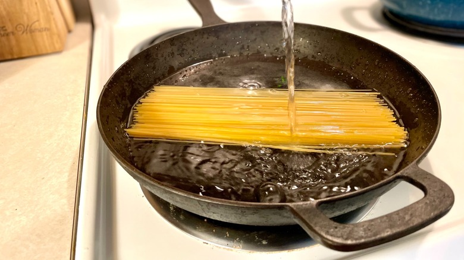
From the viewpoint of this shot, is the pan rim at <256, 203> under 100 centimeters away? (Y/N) Y
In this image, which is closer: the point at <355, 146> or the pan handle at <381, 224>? the pan handle at <381, 224>
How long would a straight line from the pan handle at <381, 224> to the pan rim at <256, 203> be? approx. 10 centimeters
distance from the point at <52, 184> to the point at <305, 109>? approx. 31 centimeters
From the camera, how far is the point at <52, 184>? approx. 54 centimeters
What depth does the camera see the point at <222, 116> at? approx. 60 centimeters
